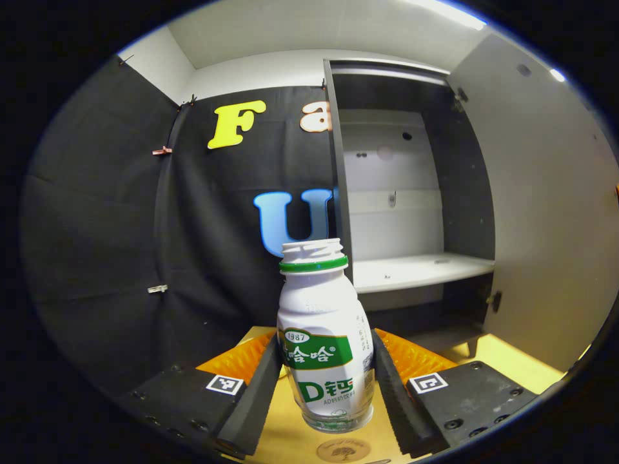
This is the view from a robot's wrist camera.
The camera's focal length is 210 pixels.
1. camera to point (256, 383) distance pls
70 mm.
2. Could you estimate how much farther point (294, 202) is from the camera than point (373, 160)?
192 mm.
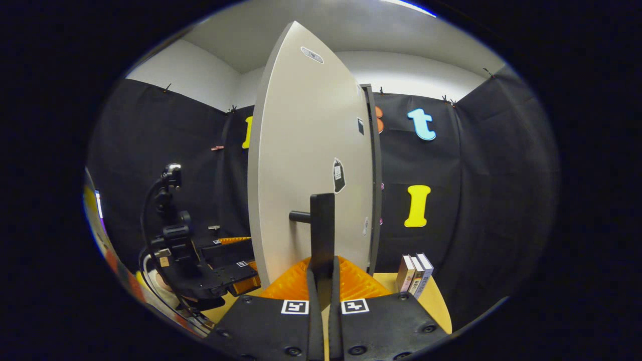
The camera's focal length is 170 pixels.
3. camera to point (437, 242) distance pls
691 mm.
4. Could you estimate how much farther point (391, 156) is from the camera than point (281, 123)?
669 mm.
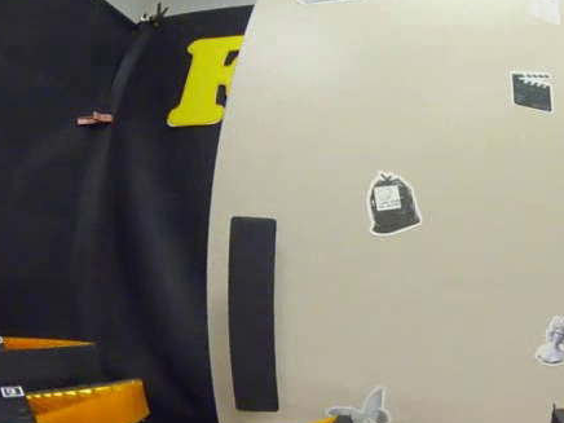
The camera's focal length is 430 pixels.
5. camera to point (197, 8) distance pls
1229 mm.
